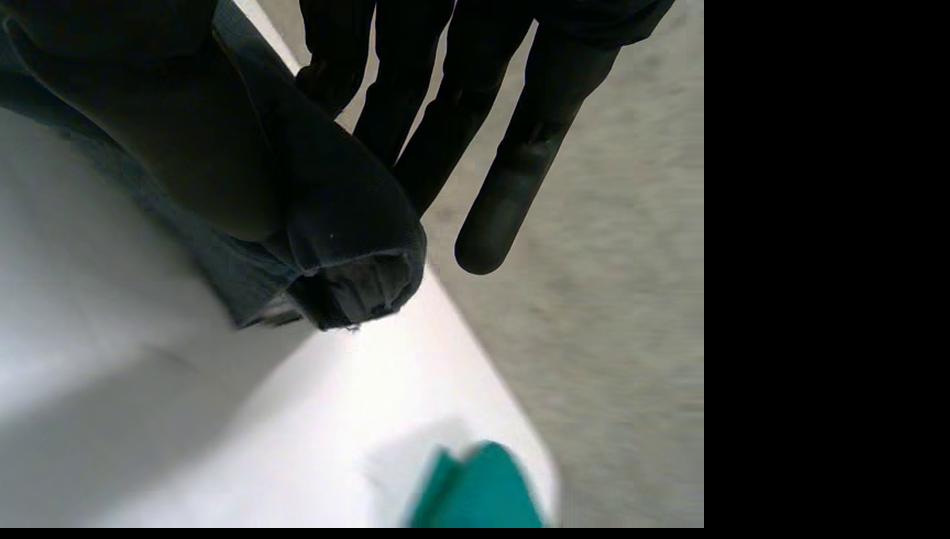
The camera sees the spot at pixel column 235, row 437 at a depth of 11.9 in.
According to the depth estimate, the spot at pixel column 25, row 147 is 12.1 in from the camera.
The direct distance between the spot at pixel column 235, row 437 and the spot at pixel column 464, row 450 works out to 12.0 in.
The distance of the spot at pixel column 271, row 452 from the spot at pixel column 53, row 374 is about 6.0 in.
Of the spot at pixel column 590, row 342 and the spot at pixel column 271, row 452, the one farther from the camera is the spot at pixel column 590, row 342.
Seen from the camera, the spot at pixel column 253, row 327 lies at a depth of 14.4 in.
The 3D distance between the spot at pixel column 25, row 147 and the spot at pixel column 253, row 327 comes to 8.4 in.
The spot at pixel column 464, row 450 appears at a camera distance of 19.6 in.
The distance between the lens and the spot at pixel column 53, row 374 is 9.6 in.
